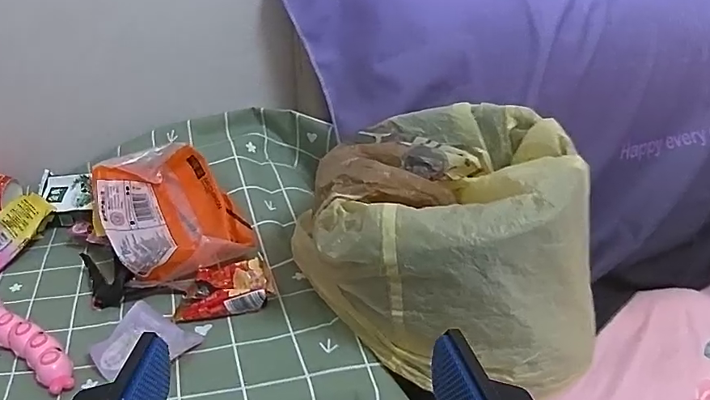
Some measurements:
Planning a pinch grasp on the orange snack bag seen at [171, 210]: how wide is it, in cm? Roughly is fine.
12

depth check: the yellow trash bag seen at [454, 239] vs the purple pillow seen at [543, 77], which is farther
purple pillow

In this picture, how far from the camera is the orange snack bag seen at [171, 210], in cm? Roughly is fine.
49

